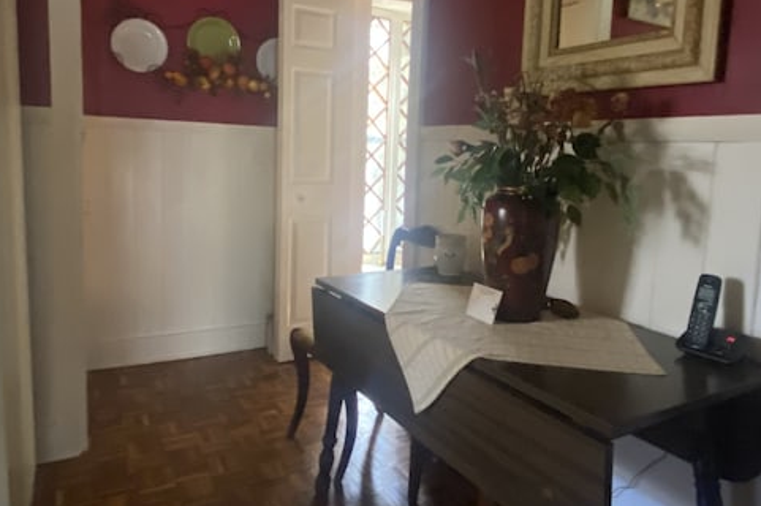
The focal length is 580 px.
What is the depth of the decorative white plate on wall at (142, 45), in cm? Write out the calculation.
Edge pixels: (110, 45), (168, 45)
Real span across the view ≈ 27.4 cm
Span in the image = 168 − 110 = 58 px
Distance = focal length × real span ÷ span in the image = 580 × 27.4 ÷ 58 = 274.0 cm
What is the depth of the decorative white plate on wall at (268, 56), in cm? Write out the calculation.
Edge pixels: (271, 37), (270, 81)
Real span across the view ≈ 22.6 cm
Span in the image = √((271 − 270)² + (81 − 37)²) = 44 px
Distance = focal length × real span ÷ span in the image = 580 × 22.6 ÷ 44 = 297.9 cm
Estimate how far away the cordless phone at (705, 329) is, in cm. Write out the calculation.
Edge pixels: (714, 274), (714, 361)
Real span across the view ≈ 18.2 cm
Span in the image = 361 − 274 = 87 px
Distance = focal length × real span ÷ span in the image = 580 × 18.2 ÷ 87 = 121.3 cm
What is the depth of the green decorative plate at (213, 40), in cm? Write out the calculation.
Edge pixels: (186, 40), (240, 40)
Real span across the view ≈ 27.2 cm
Span in the image = 240 − 186 = 54 px
Distance = focal length × real span ÷ span in the image = 580 × 27.2 ÷ 54 = 292.1 cm
